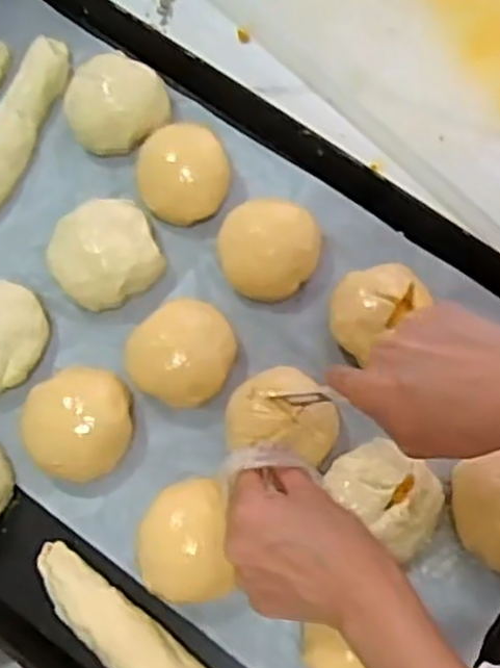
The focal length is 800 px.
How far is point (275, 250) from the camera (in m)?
0.546
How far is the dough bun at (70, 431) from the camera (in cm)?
54.0
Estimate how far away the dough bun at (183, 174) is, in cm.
57.8
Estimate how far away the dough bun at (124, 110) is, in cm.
59.4
